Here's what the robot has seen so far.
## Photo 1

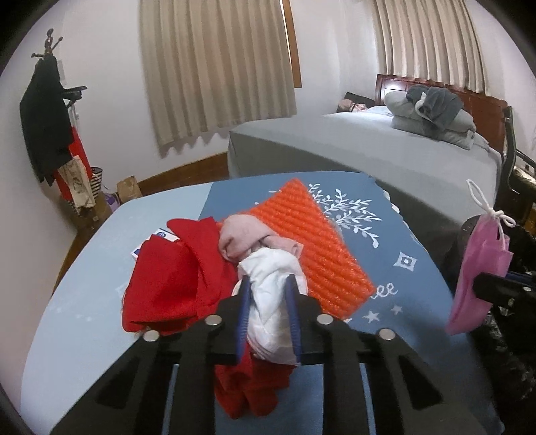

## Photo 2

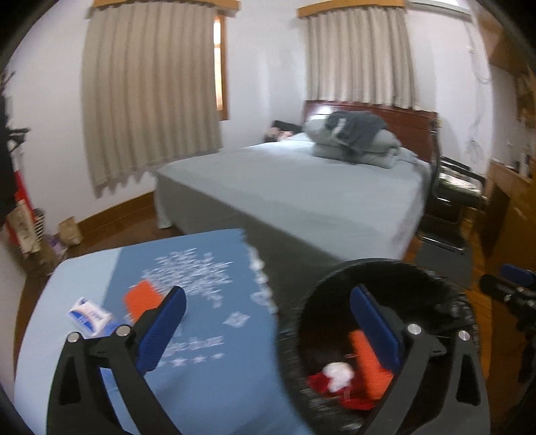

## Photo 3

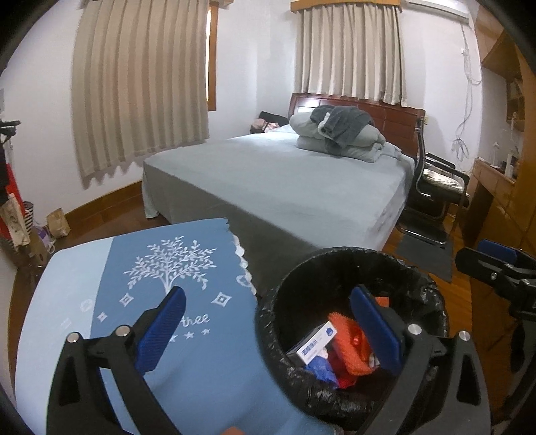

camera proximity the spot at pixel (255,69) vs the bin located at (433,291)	bin located at (433,291)
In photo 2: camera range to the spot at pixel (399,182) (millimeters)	974
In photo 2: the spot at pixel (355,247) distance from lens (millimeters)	518
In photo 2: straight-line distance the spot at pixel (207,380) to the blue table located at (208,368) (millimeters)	18
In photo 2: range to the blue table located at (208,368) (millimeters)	212
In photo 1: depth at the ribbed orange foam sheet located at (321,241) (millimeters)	160
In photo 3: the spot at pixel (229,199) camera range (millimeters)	800
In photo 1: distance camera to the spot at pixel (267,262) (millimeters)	117
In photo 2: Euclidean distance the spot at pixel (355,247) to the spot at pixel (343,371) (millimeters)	326
